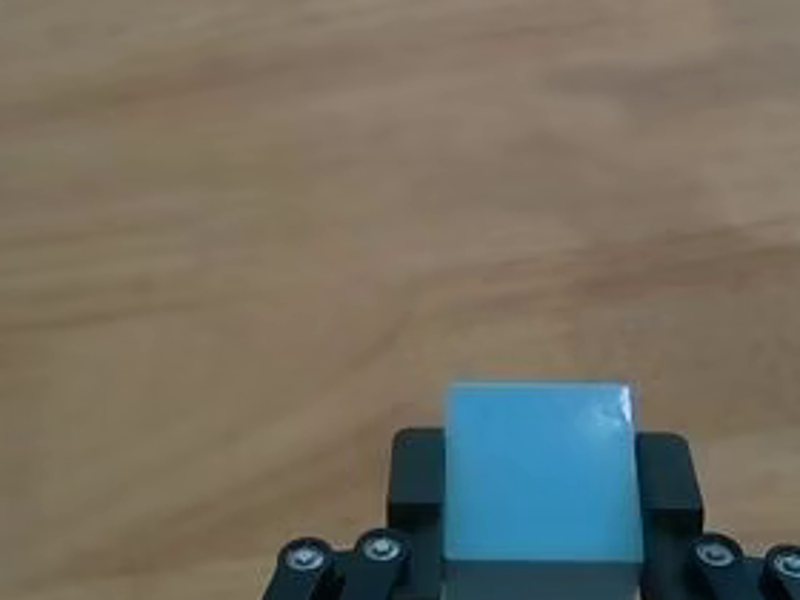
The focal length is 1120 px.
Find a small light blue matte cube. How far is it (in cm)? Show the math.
Pixel: (544, 504)
Edges: (447, 510), (638, 510)
Size in the image = 638 − 447 = 191 px
Actual size ≈ 2.8 cm
Depth = focal length × actual size / size in the image = 1120 × 2.8 / 191 = 16.4 cm
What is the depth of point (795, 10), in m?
0.368
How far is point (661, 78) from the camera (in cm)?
35.6
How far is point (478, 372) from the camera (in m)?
0.298
